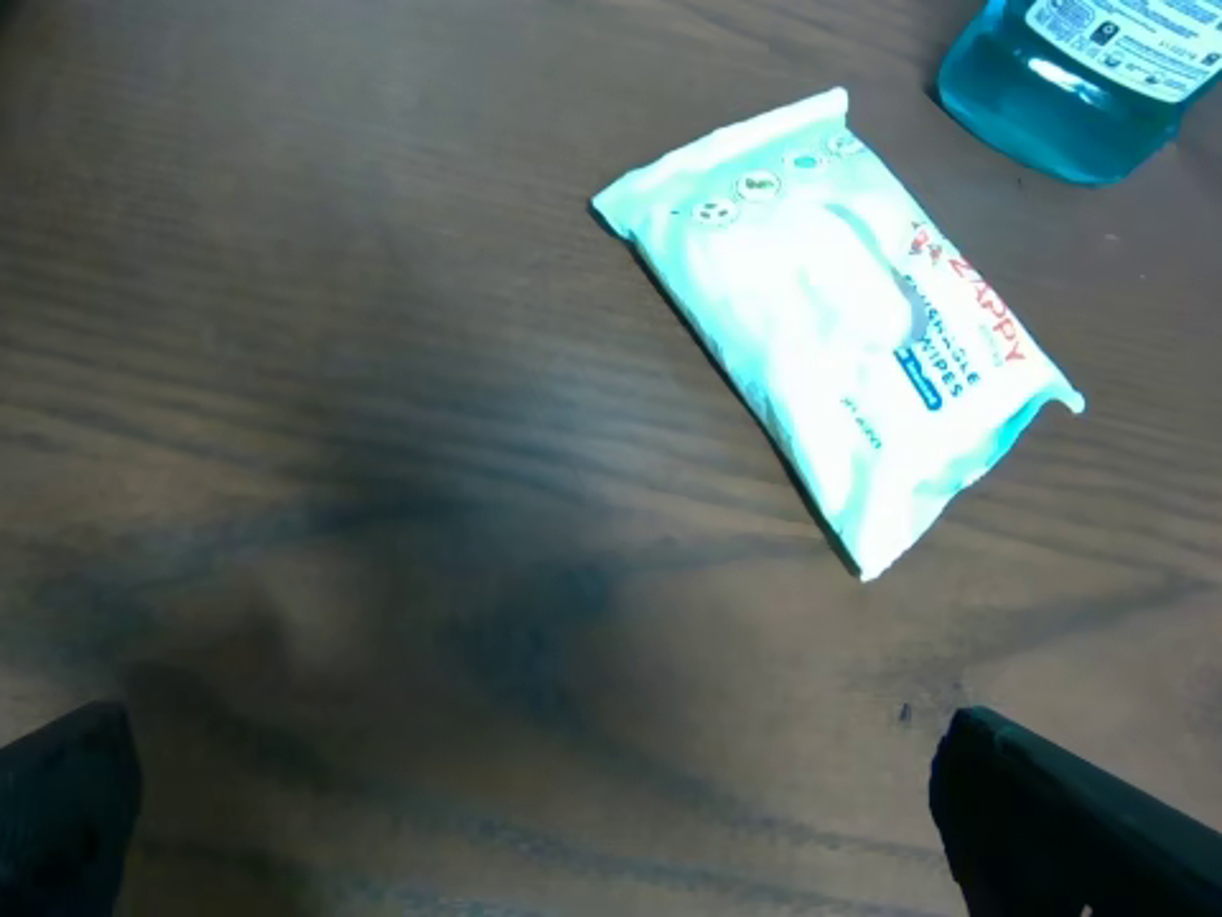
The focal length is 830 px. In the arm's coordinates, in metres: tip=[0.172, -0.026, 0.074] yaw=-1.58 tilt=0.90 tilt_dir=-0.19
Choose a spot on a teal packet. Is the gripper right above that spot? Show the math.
Teal packet: pixel (889, 370)
Spot straight below the gripper: (427, 789)
Error right in the picture ≈ 0.103 m
Error up in the picture ≈ 0.097 m
Picture right, in the arm's axes = (cos(yaw), sin(yaw)) = (cos(-1.58), sin(-1.58)) = (-0.009, -1.000)
Picture up, in the arm's axes = (-sin(yaw), cos(yaw)) = (1.000, -0.009)
Move = error right * picture right + error up * picture up = 0.103 * (-0.009, -1.000) + 0.097 * (1.000, -0.009) = (0.096, -0.104) m
New position = tip + move = (0.172, -0.026) + (0.096, -0.104) = (0.268, -0.130) m
Distance to move = sqrt(0.096^2 + (-0.104)^2) = 0.142 m
Lined up (within 0.02 m)? 0.142 >= 0.02, so no
